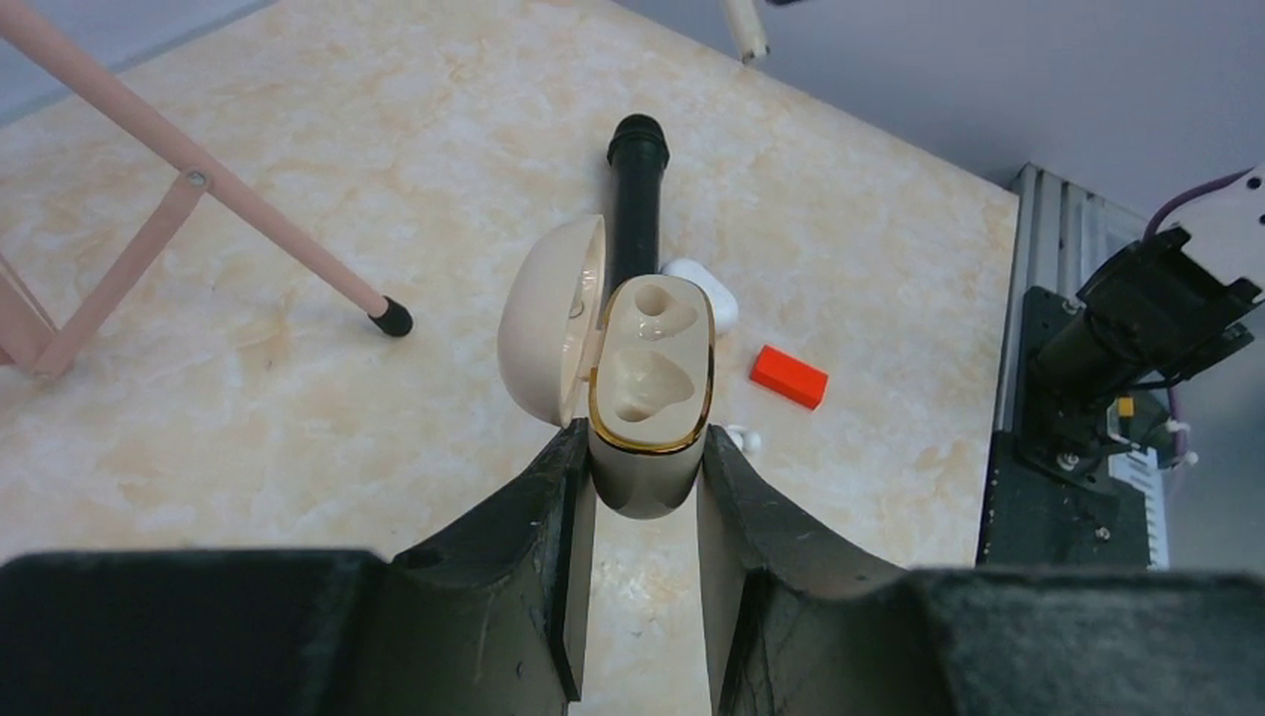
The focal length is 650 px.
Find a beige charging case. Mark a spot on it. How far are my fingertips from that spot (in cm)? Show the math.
Where the fingertips would meet: at (642, 442), depth ≈ 14.9 cm
Beige charging case: at (643, 361), depth ≈ 12.5 cm
Ahead = object depth - fingertip depth = 12.5 - 14.9 = -2.4 cm
Right of the fingertips ≈ 0.0 cm
Down from the fingertips ≈ -1.9 cm
Distance = √(ahead² + right² + down²) = √((-2.4)² + 0.0² + (-1.9)²) = 3.1 cm
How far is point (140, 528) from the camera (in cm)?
31.3
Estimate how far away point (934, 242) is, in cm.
59.4
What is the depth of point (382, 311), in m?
0.384
